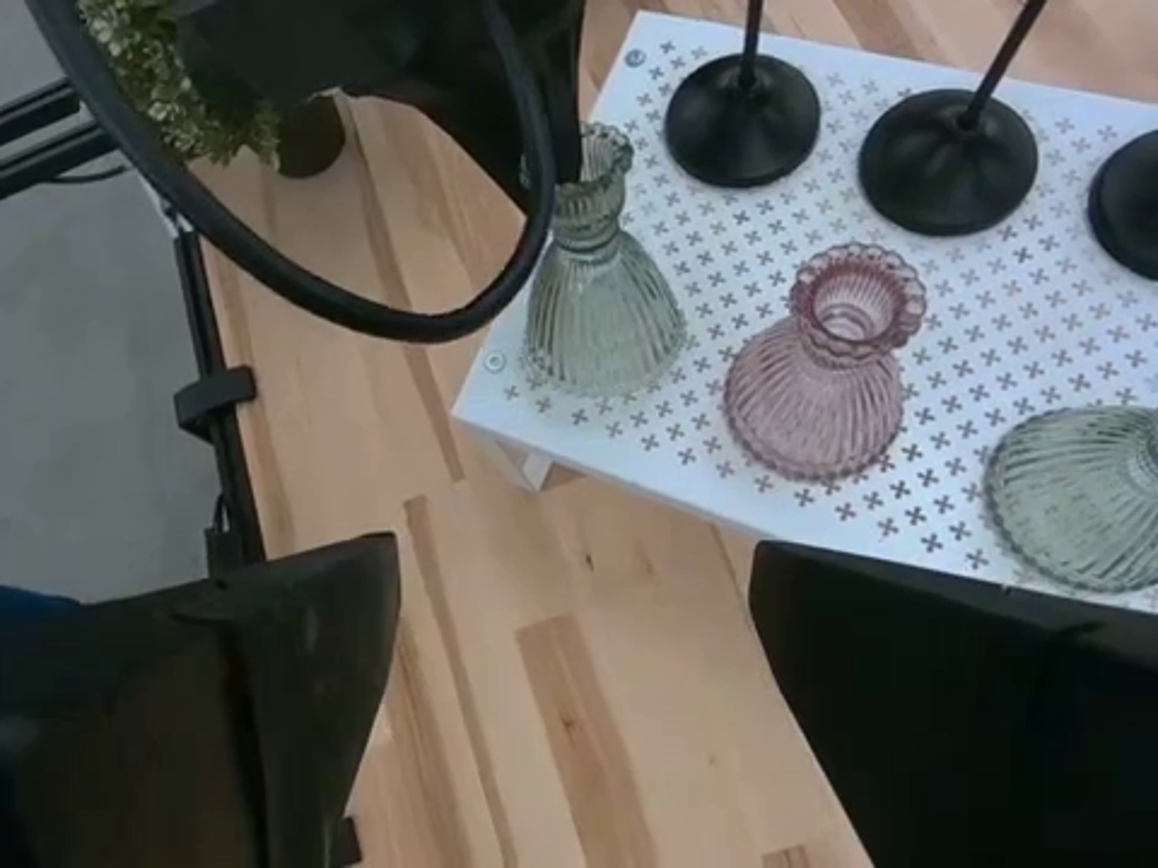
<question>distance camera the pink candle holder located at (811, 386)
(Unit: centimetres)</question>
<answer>Approximately 27.8cm.</answer>
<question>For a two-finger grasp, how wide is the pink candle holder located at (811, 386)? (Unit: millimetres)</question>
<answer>Approximately 54mm.</answer>
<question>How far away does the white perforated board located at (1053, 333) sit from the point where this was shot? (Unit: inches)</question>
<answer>Approximately 12.1in.</answer>
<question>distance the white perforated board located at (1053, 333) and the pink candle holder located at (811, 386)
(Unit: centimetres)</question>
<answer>Approximately 11.5cm.</answer>
